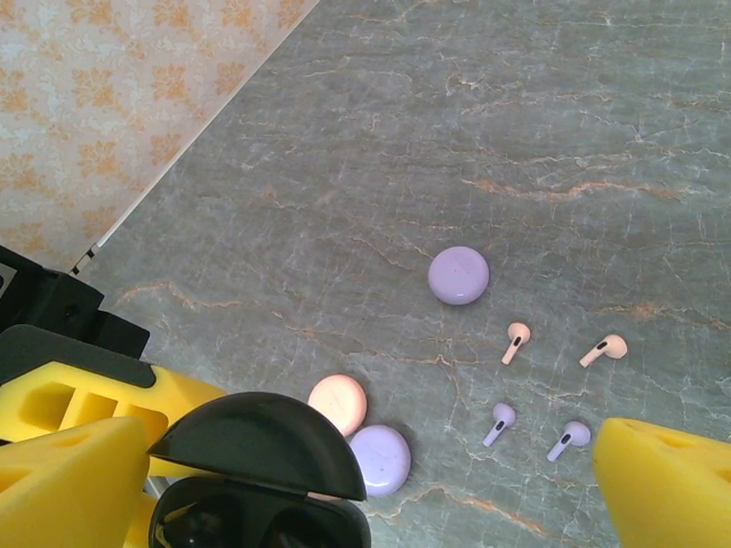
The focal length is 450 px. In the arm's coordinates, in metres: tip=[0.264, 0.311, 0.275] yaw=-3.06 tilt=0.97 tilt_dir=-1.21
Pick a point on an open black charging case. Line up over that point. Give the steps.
Open black charging case: pixel (256, 474)
Where the gripper would land: (507, 474)
Error right in the image ≈ -0.019 m
Error up in the image ≈ -0.007 m
Image right, in the arm's axes = (cos(yaw), sin(yaw)) = (cos(-3.06), sin(-3.06)) = (-0.997, -0.082)
Image up, in the arm's axes = (-sin(yaw), cos(yaw)) = (0.082, -0.997)
Move = error right · image right + error up · image up = -0.019 · (-0.997, -0.082) + (-0.007) · (0.082, -0.997) = (0.018, 0.009) m
New position = tip + move = (0.264, 0.311) + (0.018, 0.009) = (0.282, 0.320) m
Length of the move = √(0.018² + 0.009²) = 0.02012 m
Lined up before the move (within 0.02 m)? 0.02012 ≥ 0.02, so no
